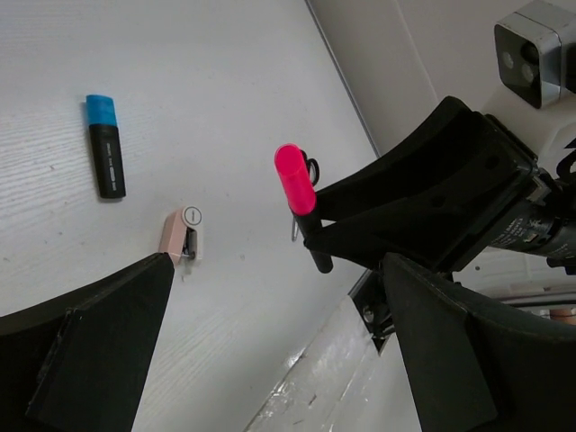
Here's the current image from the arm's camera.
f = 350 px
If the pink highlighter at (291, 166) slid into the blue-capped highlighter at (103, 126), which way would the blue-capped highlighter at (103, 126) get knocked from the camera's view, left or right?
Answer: left
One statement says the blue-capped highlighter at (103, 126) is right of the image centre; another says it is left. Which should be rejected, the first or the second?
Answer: the first
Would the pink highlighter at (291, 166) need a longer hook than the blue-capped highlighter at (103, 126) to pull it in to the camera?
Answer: no
